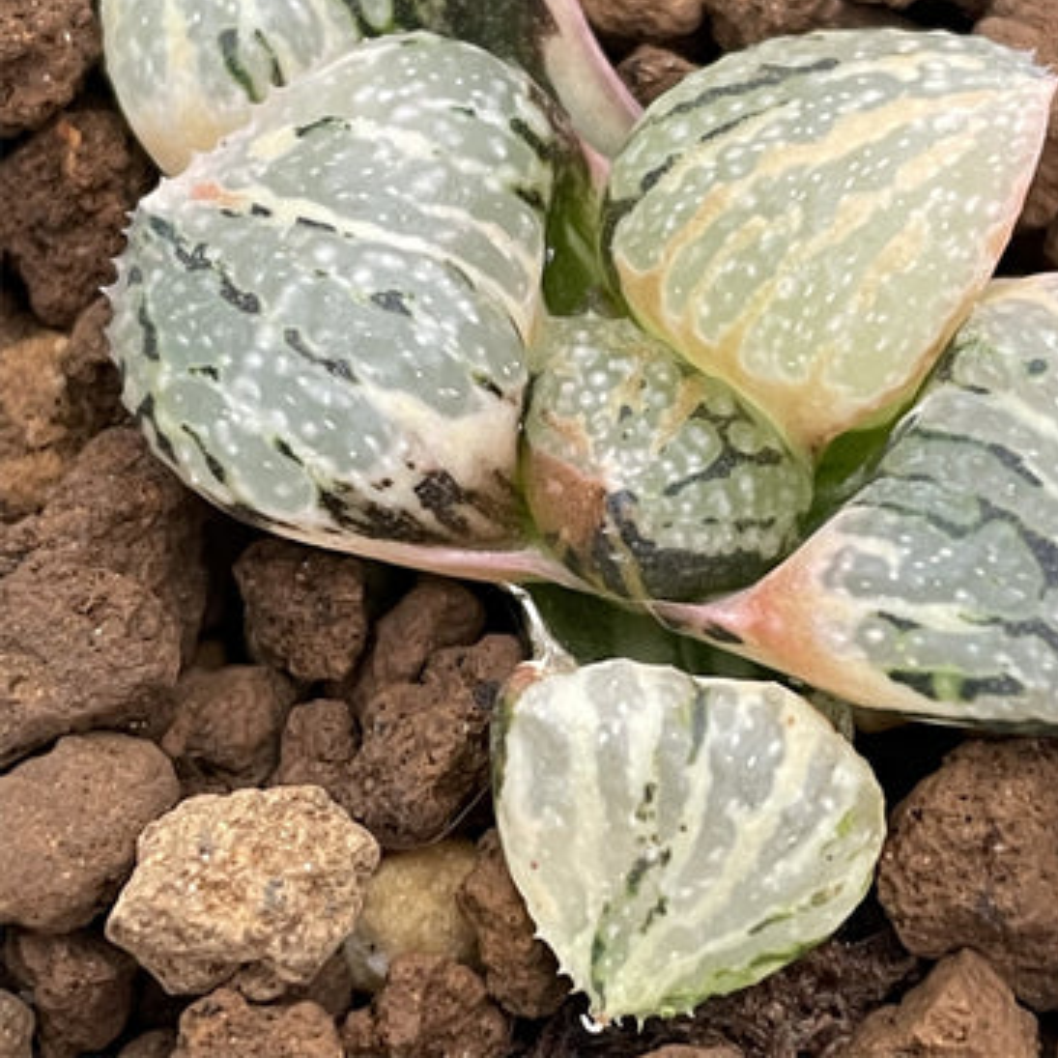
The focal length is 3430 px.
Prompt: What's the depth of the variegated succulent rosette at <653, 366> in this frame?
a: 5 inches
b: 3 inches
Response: a

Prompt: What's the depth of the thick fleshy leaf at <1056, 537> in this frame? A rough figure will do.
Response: 5 inches

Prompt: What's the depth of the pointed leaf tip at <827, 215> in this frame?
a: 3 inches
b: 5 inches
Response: b

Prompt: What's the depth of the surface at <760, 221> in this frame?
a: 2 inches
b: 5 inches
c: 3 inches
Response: b

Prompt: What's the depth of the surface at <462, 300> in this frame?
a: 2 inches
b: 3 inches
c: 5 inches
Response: c

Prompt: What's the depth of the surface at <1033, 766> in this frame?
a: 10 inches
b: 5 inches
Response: b

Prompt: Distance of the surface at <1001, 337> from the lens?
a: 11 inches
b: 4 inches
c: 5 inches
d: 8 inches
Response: c

